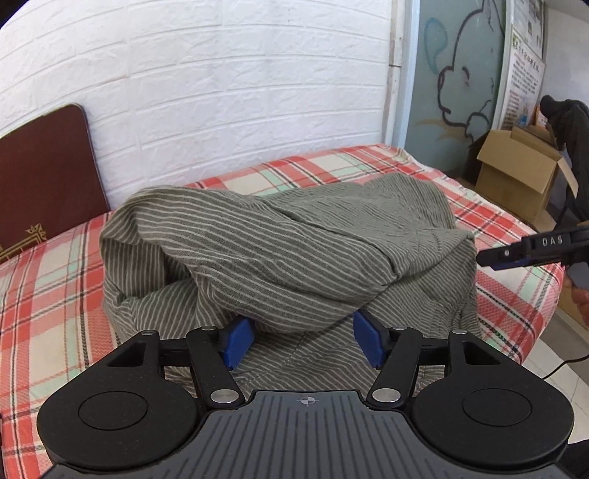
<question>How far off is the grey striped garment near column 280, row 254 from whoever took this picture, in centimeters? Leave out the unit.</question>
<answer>15.3</answer>
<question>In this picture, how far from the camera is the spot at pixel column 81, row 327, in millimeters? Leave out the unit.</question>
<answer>246</answer>
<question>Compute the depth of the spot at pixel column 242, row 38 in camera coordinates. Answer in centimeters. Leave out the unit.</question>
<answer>43.8</answer>
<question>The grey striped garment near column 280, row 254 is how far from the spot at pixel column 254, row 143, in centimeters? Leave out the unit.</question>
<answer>50.8</answer>
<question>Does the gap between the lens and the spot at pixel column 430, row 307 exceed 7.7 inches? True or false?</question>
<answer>true</answer>
